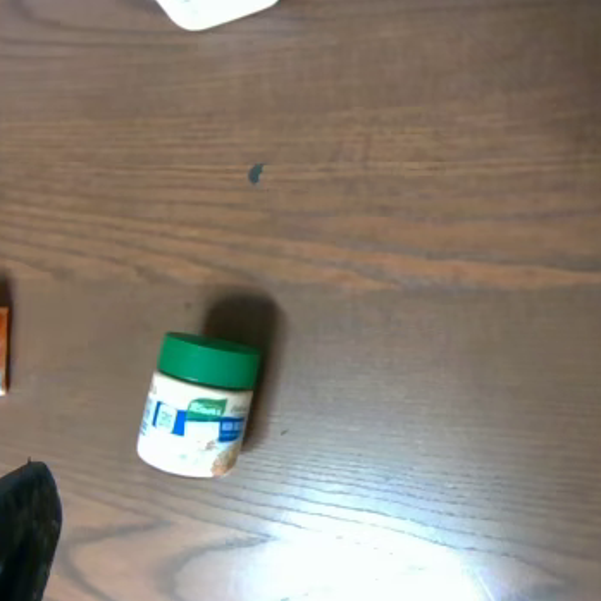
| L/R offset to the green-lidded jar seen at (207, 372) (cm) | 7.8 to the left |
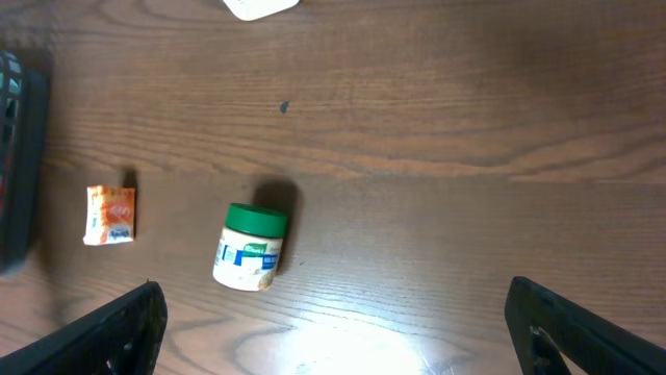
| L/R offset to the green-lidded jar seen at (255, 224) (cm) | 7.8 to the left |
